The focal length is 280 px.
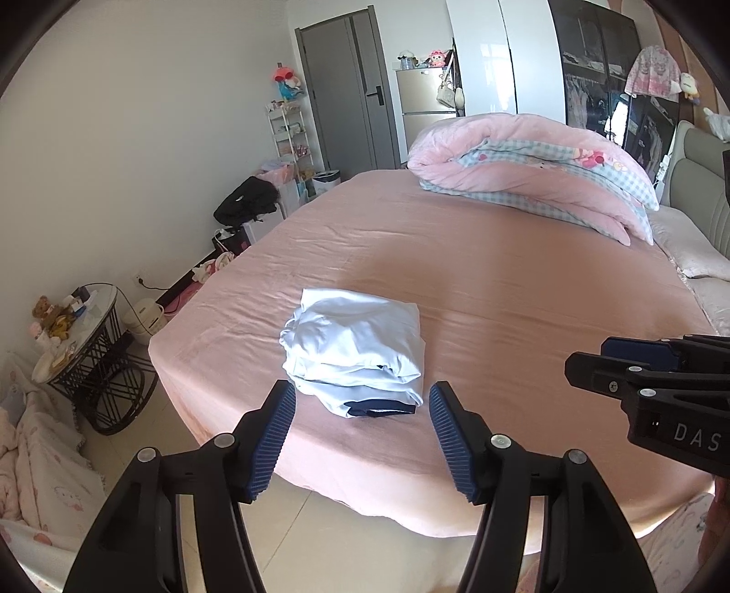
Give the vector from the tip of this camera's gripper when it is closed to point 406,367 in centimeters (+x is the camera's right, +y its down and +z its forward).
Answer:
(5.3, 3.1, 19.5)

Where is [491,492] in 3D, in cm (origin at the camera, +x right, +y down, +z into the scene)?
(3.7, 5.2, 6.2)

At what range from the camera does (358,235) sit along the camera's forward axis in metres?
0.80

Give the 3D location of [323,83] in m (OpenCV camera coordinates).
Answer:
(-0.385, -2.342, 2.157)

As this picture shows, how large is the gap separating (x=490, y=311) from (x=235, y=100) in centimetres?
244.2

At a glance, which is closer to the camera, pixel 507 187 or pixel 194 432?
pixel 194 432

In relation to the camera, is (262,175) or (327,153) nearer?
(262,175)

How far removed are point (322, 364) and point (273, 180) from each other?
213.5 centimetres

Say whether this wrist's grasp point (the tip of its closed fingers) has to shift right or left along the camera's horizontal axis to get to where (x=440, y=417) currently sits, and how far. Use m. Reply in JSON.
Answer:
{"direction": "right", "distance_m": 0.031}

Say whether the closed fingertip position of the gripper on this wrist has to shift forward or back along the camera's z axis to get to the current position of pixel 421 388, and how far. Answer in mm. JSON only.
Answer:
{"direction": "forward", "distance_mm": 209}

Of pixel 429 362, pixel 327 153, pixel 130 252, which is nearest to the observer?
pixel 429 362

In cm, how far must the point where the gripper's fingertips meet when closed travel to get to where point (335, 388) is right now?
21.8

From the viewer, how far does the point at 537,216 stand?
779mm

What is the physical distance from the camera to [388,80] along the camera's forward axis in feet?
6.39

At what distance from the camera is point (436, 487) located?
0.27 meters

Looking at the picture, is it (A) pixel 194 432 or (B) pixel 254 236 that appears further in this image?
(B) pixel 254 236

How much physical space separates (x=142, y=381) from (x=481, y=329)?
1516mm

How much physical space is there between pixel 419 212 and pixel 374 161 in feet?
6.88

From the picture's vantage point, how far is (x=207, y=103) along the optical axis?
1.43 meters

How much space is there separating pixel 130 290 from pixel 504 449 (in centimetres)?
190.7

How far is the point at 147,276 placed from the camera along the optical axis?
1.39 meters

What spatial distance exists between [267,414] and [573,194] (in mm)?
981

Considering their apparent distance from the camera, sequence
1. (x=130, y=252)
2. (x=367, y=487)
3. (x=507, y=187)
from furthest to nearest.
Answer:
(x=130, y=252)
(x=507, y=187)
(x=367, y=487)

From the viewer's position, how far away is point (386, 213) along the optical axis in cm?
90.1

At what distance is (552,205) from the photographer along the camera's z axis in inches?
28.62

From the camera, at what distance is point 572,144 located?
1.915ft

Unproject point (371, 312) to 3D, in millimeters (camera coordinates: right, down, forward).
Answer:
(13, 0, 358)
